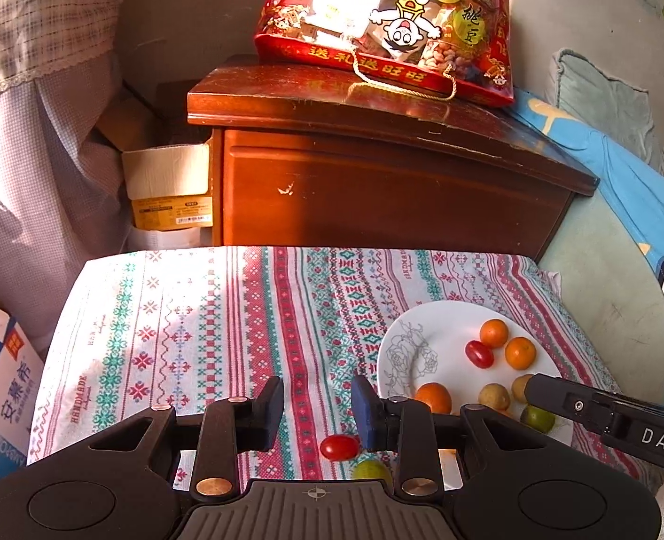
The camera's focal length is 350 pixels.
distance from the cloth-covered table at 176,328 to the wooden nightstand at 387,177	24.6 cm
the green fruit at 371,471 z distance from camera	19.5 cm
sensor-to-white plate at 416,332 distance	30.8 cm
